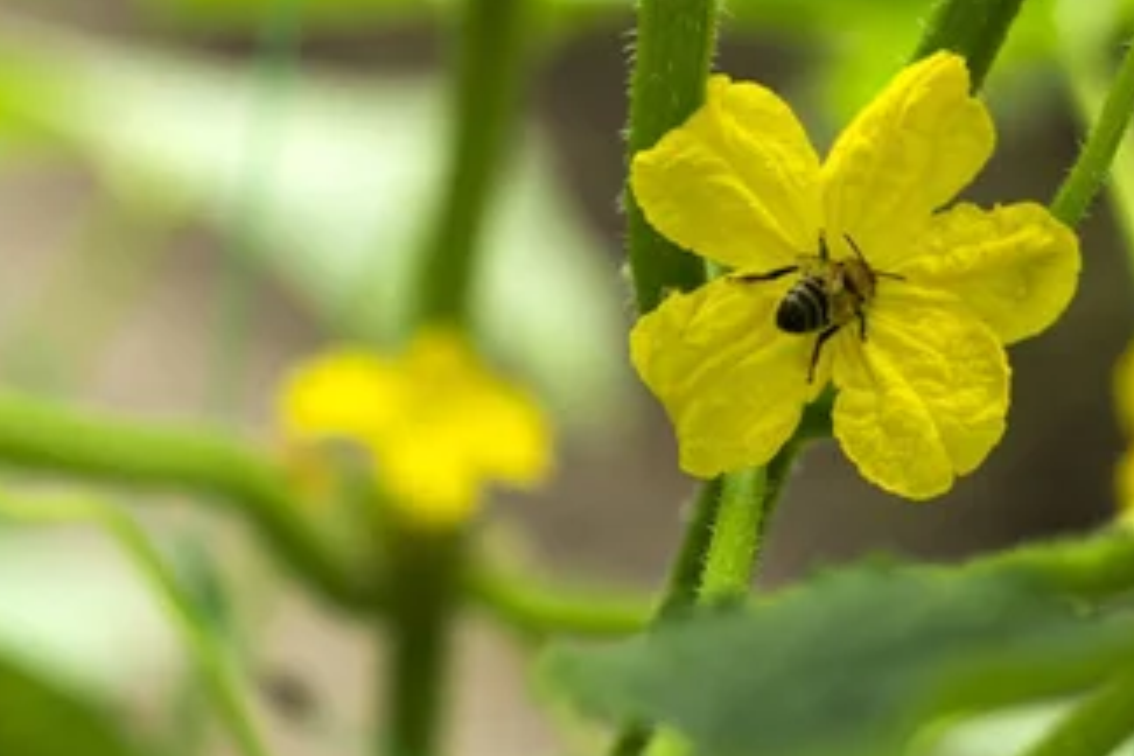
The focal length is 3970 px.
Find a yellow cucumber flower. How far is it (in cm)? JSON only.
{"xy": [845, 281], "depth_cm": 39.1}
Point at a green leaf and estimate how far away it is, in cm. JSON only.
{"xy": [831, 680], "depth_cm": 33.6}
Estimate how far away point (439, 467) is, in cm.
59.6
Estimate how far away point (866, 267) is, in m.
0.391
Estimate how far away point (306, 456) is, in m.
0.624
